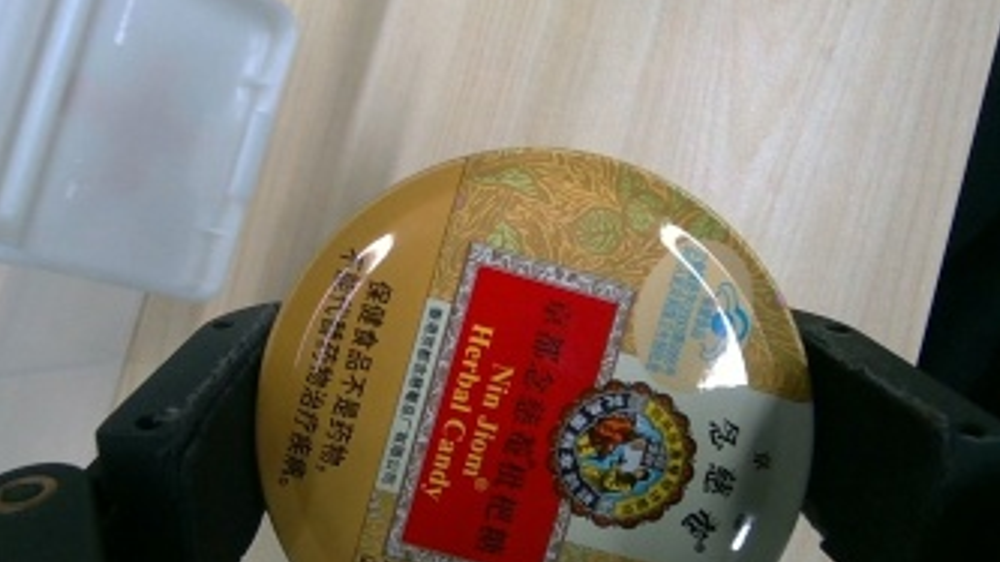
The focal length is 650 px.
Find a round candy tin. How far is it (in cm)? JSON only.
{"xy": [536, 410], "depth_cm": 7.8}
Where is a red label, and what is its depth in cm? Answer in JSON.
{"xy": [536, 332], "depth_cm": 7.7}
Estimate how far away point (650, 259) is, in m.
0.077
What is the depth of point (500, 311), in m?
0.077
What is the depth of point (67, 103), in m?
0.114
